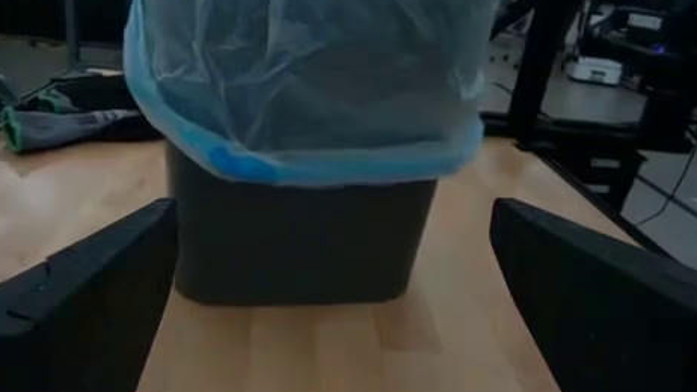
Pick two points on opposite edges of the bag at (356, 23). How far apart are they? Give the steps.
Real size ≈ 22.1 cm
Opposite edges: (128, 23), (491, 23)
Size in the image = 491 − 128 = 363 px
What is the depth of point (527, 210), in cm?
9.8
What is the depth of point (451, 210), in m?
0.54
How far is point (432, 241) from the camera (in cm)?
47.0
